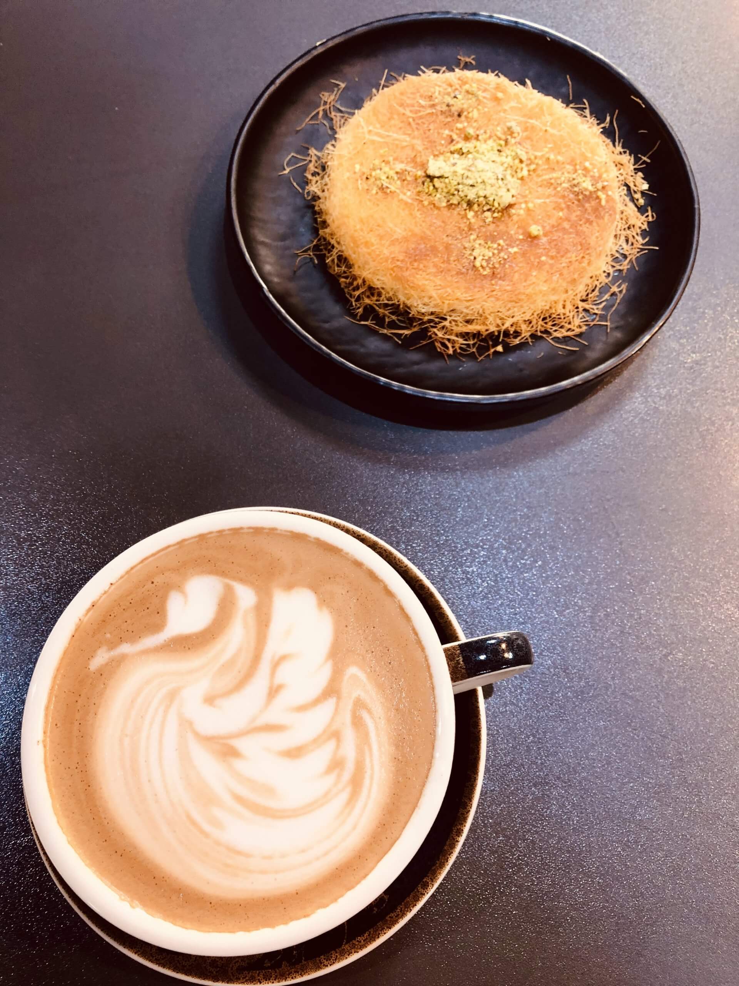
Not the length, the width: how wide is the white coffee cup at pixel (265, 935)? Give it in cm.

11.2cm

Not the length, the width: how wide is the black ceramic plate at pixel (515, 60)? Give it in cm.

16.8cm

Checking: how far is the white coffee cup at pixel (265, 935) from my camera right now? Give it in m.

0.220m

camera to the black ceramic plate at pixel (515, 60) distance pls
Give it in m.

0.350m

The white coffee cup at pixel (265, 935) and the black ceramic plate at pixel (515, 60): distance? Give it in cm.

31.1cm

